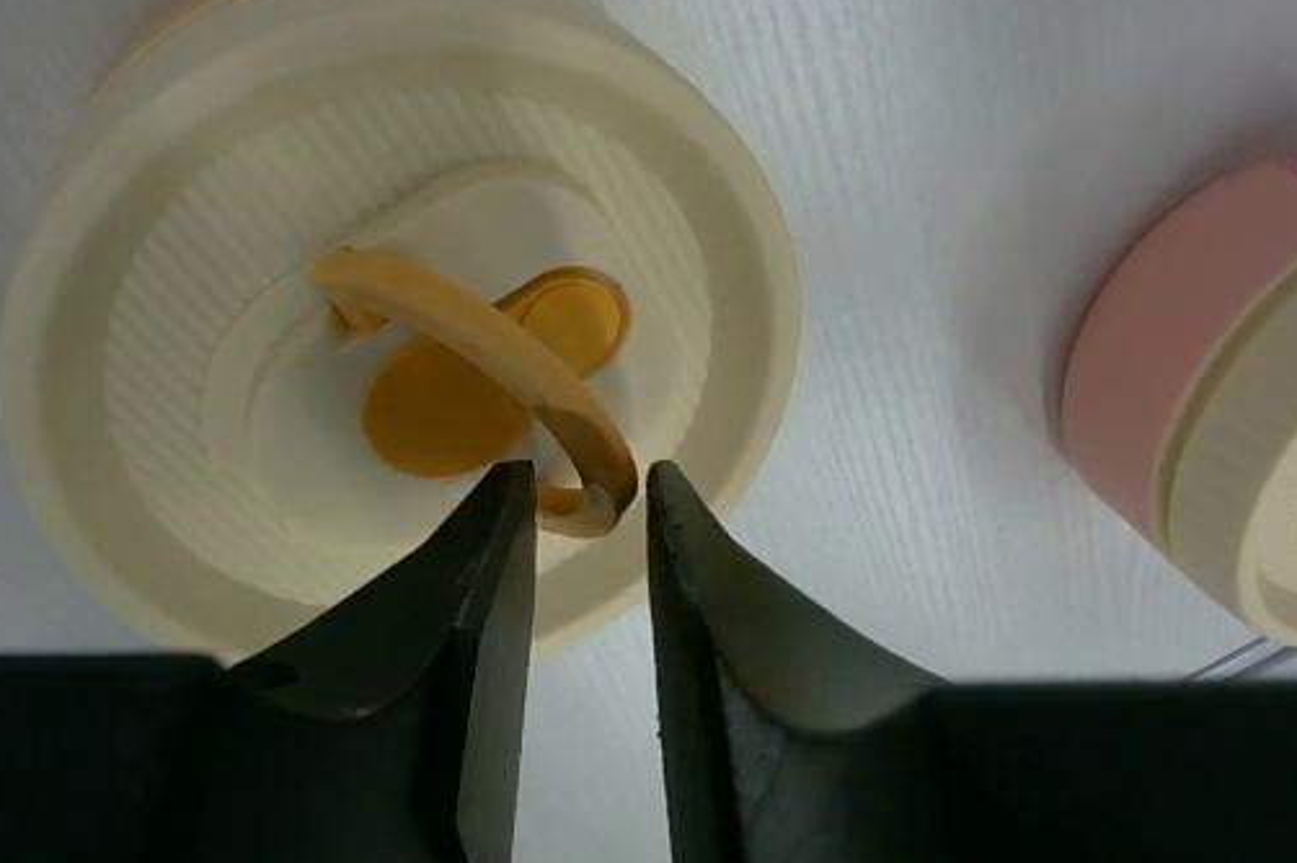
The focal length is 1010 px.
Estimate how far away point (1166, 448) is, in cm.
24.1
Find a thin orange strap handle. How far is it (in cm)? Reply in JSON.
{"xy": [375, 290], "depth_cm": 13.0}
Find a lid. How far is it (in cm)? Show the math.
Location: (412, 99)
Endpoints: (1, 383), (751, 157)
Size in the image = sqrt((751 - 1)**2 + (383 - 157)**2) = 783 px
Physical size ~ 10.3 cm
Depth = focal length * physical size / size in the image = 1010 * 10.3 / 783 = 13.3 cm
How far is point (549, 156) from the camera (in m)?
0.138
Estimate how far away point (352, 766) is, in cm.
4.8
